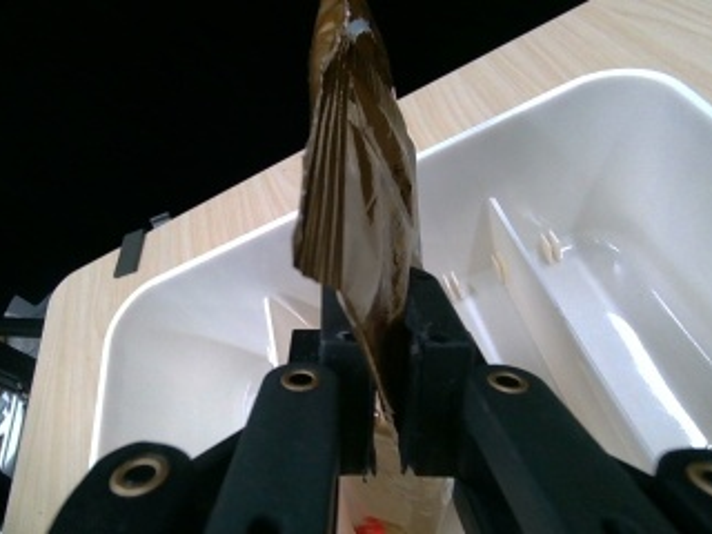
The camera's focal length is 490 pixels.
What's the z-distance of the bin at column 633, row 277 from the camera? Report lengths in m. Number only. 0.223
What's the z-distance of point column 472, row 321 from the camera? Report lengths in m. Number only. 0.240
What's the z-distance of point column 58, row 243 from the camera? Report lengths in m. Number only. 1.143
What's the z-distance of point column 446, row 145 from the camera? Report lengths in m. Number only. 0.188
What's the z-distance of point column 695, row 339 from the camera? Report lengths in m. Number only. 0.199
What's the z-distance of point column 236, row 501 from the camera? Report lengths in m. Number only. 0.051
